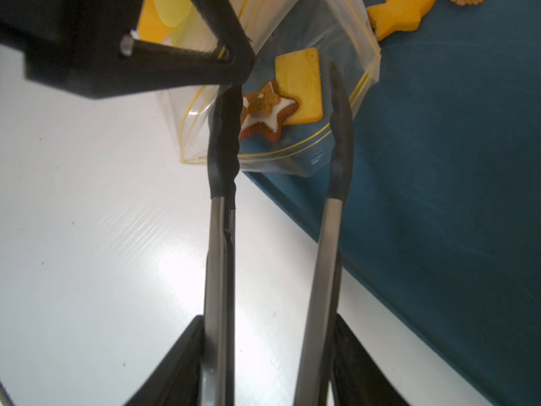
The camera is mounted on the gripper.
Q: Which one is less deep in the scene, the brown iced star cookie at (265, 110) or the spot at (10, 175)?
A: The brown iced star cookie at (265, 110)
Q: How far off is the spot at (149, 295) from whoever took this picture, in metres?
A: 0.192 metres
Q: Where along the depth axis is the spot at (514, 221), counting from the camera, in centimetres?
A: 17.0 centimetres
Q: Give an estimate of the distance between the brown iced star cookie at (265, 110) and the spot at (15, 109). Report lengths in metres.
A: 0.256 metres
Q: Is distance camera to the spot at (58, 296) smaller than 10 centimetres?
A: Nope
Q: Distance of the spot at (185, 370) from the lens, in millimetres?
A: 71 millimetres
